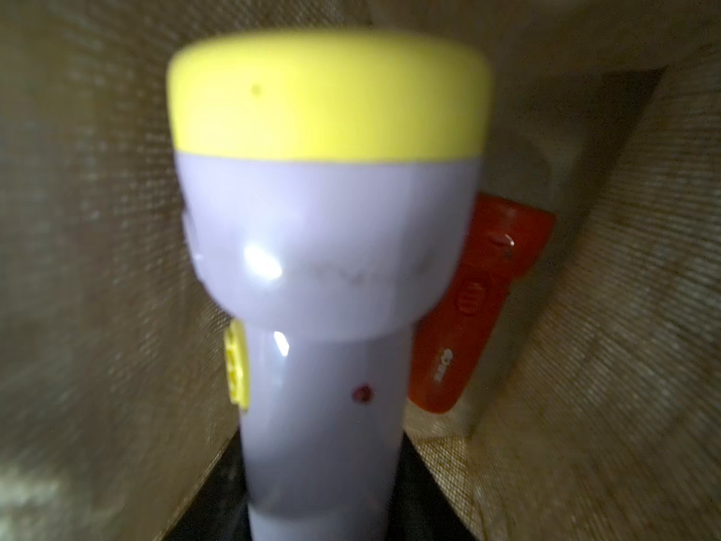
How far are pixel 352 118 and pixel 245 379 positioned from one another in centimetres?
5.2

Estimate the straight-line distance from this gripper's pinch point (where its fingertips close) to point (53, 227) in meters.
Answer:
0.085

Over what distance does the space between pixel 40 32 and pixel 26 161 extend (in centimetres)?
1.8

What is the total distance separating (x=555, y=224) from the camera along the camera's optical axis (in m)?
0.160

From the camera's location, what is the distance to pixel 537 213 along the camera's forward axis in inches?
5.74

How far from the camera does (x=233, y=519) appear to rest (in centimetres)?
6.4

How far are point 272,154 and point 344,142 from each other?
12 mm

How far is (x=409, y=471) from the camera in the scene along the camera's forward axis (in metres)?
0.075

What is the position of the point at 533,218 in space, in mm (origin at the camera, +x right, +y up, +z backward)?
(76, 22, -146)

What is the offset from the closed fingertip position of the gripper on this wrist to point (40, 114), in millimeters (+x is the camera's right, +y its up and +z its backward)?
(-38, 72, 55)

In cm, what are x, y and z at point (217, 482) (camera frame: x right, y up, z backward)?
(-3.3, -4.5, -6.6)

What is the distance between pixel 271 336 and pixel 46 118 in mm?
49

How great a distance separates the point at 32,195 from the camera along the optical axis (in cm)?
4.2

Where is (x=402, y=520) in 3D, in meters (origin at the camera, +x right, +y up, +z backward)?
(0.009, -0.051, -0.069)

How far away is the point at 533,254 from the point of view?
154mm

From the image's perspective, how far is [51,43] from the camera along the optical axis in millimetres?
40

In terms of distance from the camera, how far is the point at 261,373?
0.060 meters

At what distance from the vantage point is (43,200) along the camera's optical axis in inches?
1.71
